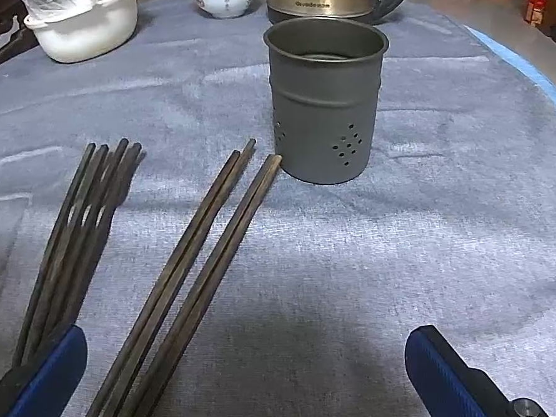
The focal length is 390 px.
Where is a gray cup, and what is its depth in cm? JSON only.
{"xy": [325, 64], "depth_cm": 20.4}
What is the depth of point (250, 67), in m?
0.408
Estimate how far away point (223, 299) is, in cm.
22.0
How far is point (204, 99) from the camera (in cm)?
37.1
